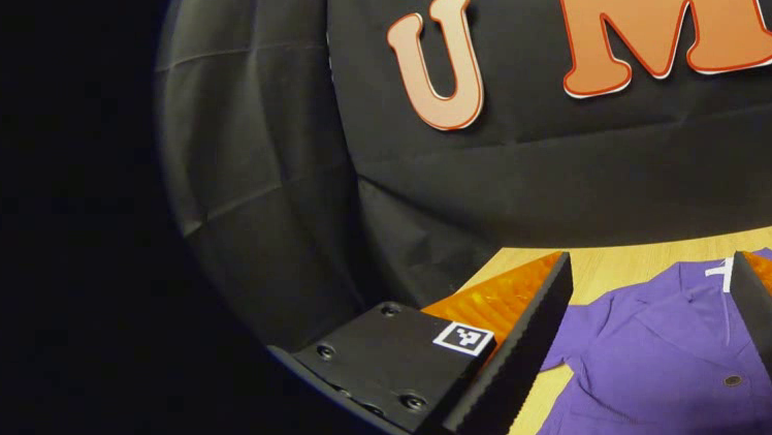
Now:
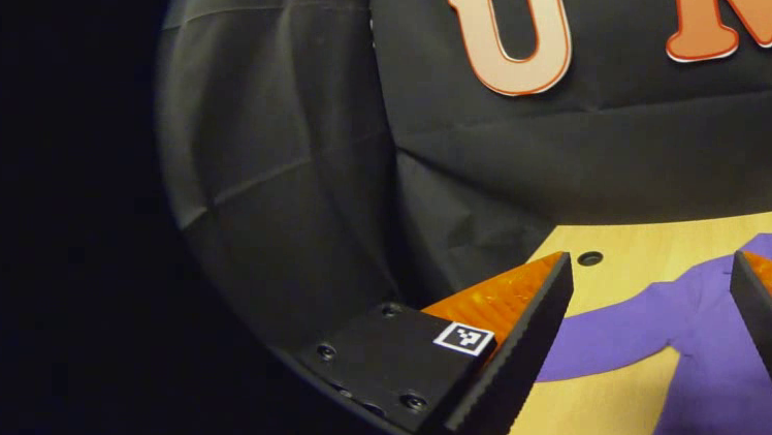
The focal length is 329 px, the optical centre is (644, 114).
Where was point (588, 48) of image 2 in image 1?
[499, 85]
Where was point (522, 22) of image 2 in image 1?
[444, 62]
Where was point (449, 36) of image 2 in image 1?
[392, 73]
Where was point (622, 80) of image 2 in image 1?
[531, 114]
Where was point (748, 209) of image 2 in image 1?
[673, 236]
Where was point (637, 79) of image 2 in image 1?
[546, 113]
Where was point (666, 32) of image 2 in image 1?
[563, 69]
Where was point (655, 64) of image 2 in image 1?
[561, 99]
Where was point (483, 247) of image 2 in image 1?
[440, 265]
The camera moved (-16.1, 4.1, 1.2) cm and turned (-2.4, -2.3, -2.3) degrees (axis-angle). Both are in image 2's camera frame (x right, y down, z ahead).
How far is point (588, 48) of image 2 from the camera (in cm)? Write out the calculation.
Match in image 1: (499, 85)
Lens distortion: too large to triangulate
Estimated depth ≈ 63.1 cm
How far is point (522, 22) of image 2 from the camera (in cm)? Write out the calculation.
Match in image 1: (444, 62)
Lens distortion: too large to triangulate
Estimated depth ≈ 65.2 cm
